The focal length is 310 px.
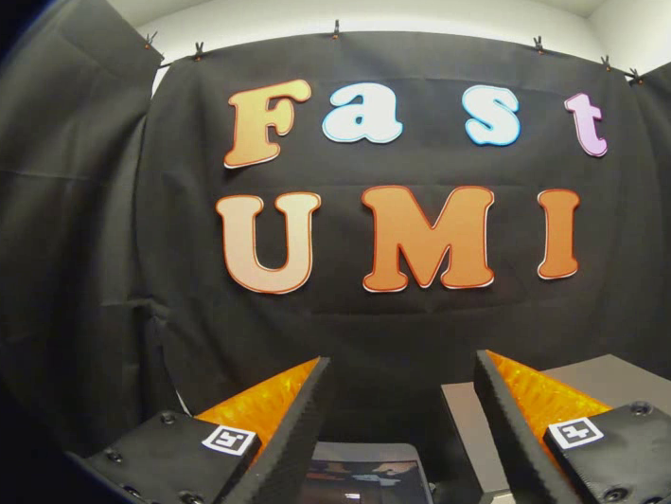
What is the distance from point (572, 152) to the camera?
0.77m

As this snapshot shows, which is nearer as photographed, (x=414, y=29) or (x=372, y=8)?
(x=414, y=29)

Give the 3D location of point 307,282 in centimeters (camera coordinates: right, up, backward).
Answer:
(-8.4, -10.2, -89.5)

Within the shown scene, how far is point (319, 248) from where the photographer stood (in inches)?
34.78

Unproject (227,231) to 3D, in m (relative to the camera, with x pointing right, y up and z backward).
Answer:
(-0.341, 0.068, -0.931)

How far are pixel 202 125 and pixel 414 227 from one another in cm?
84.6

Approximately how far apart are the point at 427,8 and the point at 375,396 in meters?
2.09

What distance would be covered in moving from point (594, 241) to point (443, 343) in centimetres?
64.9

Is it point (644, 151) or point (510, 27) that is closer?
point (644, 151)

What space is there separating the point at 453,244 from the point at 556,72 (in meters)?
0.92

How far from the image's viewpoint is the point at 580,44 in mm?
1018

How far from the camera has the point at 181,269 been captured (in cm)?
96.0

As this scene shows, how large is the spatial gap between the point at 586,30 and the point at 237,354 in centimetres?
288.5

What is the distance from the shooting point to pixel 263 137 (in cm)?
92.1

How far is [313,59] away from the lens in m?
0.92

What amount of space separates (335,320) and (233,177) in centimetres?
59.4

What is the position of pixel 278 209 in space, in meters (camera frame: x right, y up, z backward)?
(-0.172, 0.139, -0.905)

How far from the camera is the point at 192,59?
965 mm

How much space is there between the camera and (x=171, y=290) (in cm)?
93.3

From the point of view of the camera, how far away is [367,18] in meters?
1.16
